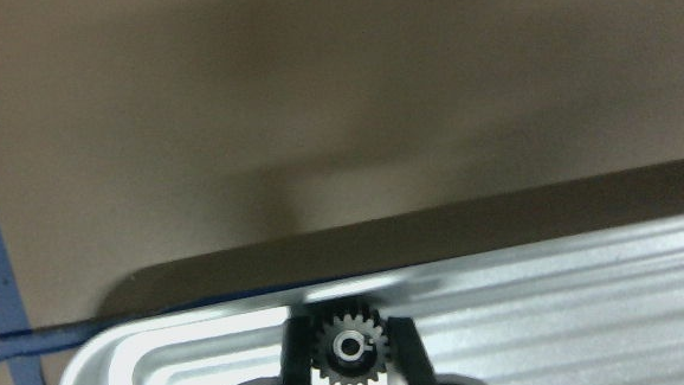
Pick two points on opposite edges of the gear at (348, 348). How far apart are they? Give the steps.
Actual size ≈ 1.8 cm
Edge pixels: (314, 348), (387, 348)
Apparent size = 387 − 314 = 73 px
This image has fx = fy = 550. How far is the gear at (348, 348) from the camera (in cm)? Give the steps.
Distance from the camera = focal length × actual size / apparent size = 550 × 1.8 / 73 = 13.6 cm
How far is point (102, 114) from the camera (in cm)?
14.8
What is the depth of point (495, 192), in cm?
15.3
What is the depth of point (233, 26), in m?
0.144
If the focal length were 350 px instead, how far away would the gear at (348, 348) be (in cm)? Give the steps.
Distance from the camera = focal length × actual size / apparent size = 350 × 1.8 / 73 = 8.6 cm
